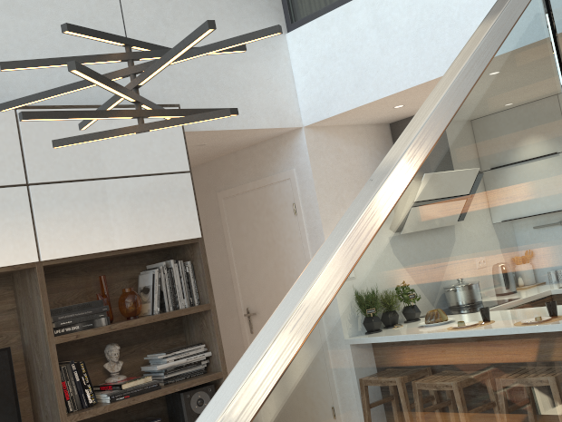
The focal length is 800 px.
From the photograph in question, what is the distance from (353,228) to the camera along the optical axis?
674 mm

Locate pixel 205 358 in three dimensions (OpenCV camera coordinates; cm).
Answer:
(-43, 84, 464)

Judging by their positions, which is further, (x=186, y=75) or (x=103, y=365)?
(x=186, y=75)

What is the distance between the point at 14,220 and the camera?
3945 mm

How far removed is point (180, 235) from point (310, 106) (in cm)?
168

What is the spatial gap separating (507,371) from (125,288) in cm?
404

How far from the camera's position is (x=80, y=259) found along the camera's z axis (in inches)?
164

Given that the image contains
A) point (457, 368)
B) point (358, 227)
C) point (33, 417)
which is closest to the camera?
point (358, 227)

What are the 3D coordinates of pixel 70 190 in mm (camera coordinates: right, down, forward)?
(-1091, -109, 4167)

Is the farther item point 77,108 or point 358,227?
point 77,108

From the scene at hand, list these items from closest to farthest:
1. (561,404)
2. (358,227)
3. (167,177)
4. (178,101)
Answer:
1. (358,227)
2. (561,404)
3. (167,177)
4. (178,101)

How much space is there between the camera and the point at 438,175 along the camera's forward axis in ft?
2.53

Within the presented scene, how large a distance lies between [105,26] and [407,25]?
6.15ft

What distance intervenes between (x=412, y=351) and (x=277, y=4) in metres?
5.42

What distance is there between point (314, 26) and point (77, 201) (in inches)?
91.3

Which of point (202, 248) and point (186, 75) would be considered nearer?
point (202, 248)

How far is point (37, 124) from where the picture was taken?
411 centimetres

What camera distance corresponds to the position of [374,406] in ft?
2.18

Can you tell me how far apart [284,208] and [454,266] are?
531cm

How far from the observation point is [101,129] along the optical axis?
434 cm

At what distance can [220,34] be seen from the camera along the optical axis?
5.47 meters

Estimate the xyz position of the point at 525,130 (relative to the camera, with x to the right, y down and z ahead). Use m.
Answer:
(0.27, -0.09, 0.89)

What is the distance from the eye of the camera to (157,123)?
8.84 feet
